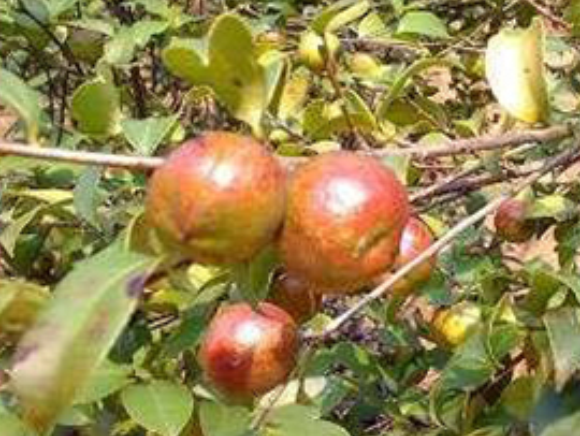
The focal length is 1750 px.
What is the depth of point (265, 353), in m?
0.55
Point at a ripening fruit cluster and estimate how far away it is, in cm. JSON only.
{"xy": [288, 218], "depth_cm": 49.0}
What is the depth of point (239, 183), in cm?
47.4
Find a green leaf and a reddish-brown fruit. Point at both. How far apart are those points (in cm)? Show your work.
Green leaf: at (76, 331), depth ≈ 44.0 cm
Reddish-brown fruit: at (218, 198), depth ≈ 46.7 cm
Difference across the image ≈ 4.6 cm
Depth difference = 46.7 - 44.0 = 2.7 cm
Straight-line distance = √(difference across the image² + depth difference²) = √(4.6² + 2.7²) = 5.3 cm
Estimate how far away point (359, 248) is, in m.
0.49
